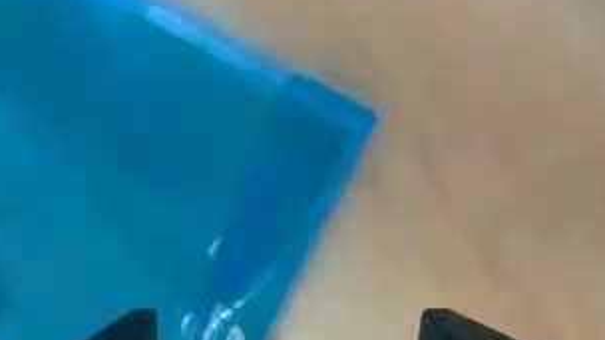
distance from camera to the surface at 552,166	116 mm
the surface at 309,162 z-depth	138 mm
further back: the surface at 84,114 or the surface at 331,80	the surface at 84,114
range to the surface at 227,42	139 mm
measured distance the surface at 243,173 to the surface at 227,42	29 mm
